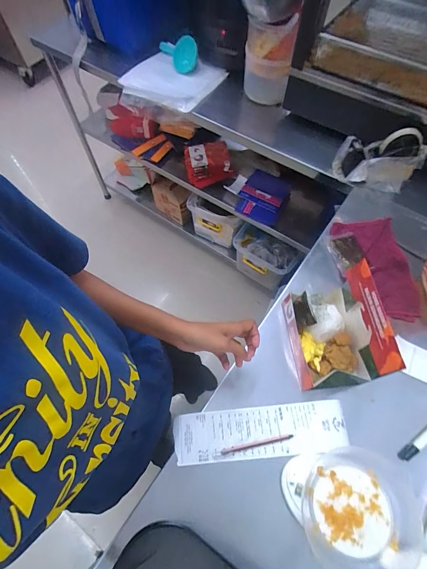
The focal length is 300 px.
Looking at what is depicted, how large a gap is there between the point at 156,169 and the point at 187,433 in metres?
1.178

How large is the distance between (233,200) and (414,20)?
0.725 metres

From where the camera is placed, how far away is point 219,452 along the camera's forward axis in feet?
1.640

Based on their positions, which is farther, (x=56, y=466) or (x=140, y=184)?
(x=140, y=184)

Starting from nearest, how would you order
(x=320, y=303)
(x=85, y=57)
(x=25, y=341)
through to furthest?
1. (x=25, y=341)
2. (x=320, y=303)
3. (x=85, y=57)

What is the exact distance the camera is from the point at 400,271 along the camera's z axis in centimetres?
65.1

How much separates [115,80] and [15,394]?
1131mm

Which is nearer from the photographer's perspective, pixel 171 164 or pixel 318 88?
pixel 318 88

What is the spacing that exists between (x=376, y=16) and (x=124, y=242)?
172.3 centimetres

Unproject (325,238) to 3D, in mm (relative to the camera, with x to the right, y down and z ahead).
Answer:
(265, -109, 719)

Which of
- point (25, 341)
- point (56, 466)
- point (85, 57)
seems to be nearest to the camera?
point (25, 341)

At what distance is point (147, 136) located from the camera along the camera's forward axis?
1.396 m

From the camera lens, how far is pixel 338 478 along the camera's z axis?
0.452m

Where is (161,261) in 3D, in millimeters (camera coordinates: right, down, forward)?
(-367, -162, 2072)

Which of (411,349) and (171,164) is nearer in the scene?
(411,349)

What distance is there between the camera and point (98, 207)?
2.038 m

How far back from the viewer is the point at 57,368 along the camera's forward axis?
0.784ft

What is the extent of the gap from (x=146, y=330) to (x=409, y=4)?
106.6cm

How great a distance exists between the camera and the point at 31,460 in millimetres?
233

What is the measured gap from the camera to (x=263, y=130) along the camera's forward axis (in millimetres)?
1019

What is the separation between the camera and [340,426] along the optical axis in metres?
0.512

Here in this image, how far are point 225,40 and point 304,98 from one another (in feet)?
1.102

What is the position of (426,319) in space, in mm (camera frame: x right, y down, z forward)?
(439, 72, 629)
